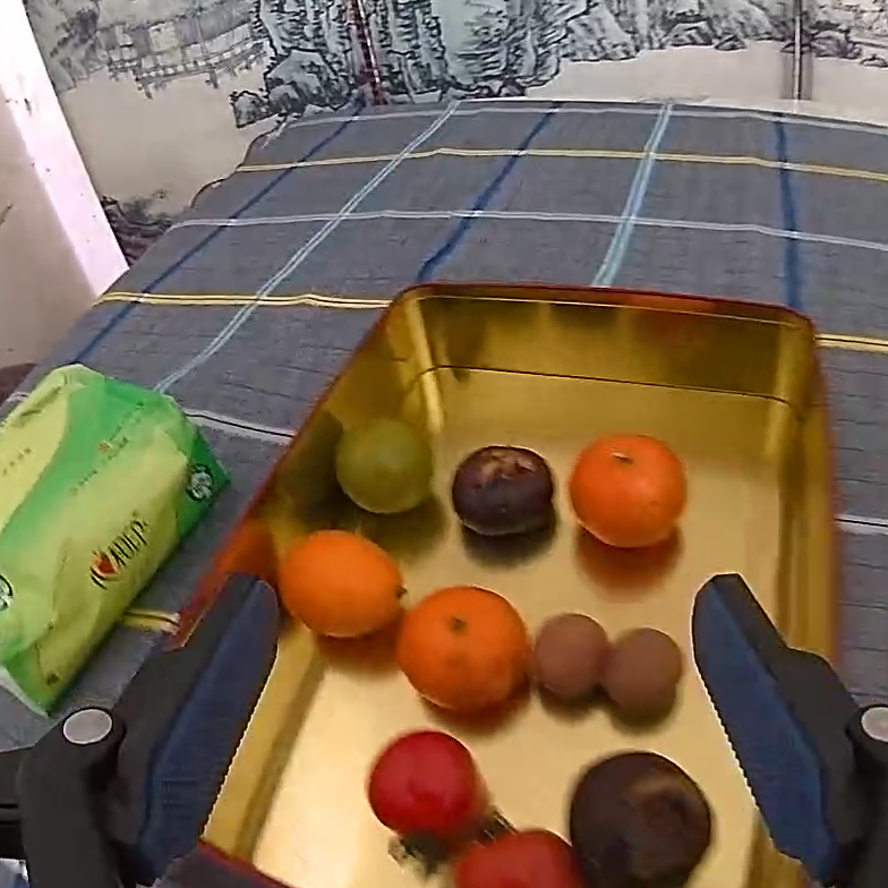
[request] Which would more easily pass through a narrow gap, the green fruit @ (x=384, y=466) or the green tissue pack?
[reply] the green fruit
[request] If a flashlight at the green fruit @ (x=384, y=466) were aimed straight at the green tissue pack, which way across the photo would its beam point, right or left?
[reply] left
[request] If only a small patch of counter is free, is the green tissue pack the worse one to put there rather than the green fruit @ (x=384, y=466)?
[reply] yes
[request] A vertical line sweeps across the photo from left to right. Which does it reach last, the green tissue pack or the green fruit @ (x=384, y=466)?
[reply] the green fruit
